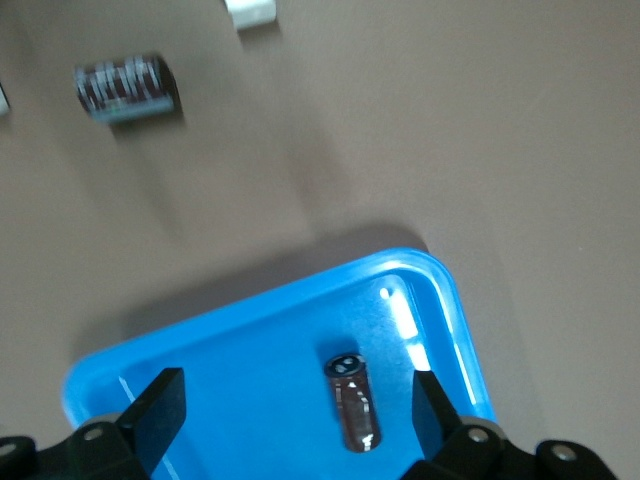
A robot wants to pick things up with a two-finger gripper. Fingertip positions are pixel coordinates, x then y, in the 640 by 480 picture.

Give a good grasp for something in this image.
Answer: [[122, 50], [151, 137]]

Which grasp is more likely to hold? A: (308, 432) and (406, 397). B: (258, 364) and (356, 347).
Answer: A

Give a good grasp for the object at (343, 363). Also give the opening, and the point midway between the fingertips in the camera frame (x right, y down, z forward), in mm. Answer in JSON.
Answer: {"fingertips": [[320, 403], [386, 388]], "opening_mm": 49, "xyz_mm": [22, 110, 279]}

